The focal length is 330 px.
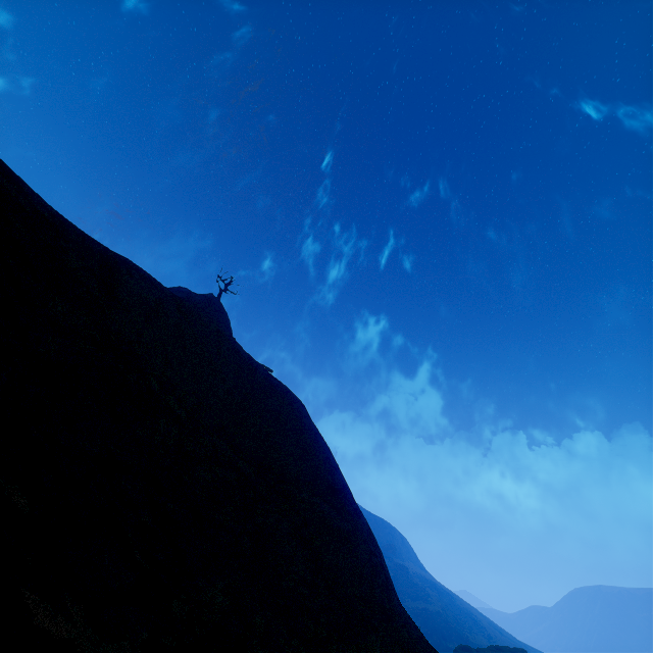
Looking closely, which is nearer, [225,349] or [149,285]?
[149,285]

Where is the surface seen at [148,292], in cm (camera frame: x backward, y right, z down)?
(-1209, -659, -127)

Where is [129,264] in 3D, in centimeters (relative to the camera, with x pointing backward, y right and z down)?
(-1192, -721, -225)

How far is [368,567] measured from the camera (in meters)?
13.0

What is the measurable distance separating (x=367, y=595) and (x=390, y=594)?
82.4 inches

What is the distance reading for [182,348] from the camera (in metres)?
13.8

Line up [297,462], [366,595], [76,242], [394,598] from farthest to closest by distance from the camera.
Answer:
[297,462] > [394,598] > [366,595] > [76,242]

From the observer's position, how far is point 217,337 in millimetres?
17141

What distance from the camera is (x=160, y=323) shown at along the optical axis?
502 inches

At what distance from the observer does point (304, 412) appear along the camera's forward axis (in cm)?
1978

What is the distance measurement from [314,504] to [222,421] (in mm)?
5381

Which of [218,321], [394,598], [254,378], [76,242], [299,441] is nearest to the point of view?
[76,242]

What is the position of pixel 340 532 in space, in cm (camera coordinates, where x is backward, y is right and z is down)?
(-1318, 56, 830)

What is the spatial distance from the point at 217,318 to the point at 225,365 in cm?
1117

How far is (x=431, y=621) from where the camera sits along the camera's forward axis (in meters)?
78.4

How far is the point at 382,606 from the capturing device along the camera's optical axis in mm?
11688

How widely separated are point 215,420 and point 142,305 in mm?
5764

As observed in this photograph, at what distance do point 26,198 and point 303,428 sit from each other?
15.4 m

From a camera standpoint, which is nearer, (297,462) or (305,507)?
(305,507)

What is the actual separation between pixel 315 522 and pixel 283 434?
17.9ft

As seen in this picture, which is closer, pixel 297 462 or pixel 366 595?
pixel 366 595

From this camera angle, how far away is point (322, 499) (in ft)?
49.4

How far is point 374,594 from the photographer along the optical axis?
1201 centimetres
